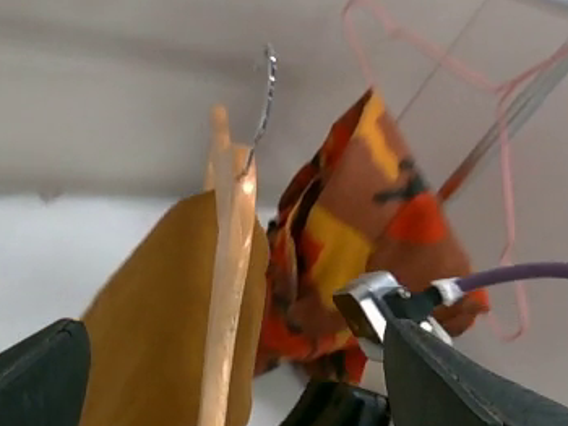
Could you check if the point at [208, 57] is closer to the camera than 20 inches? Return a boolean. False
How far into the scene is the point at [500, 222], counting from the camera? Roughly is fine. 33 inches.
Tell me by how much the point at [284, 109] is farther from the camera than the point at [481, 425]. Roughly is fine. 29 inches.
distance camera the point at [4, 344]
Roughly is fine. 25 inches.
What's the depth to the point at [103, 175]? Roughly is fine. 31 inches.
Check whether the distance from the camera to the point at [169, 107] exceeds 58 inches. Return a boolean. False
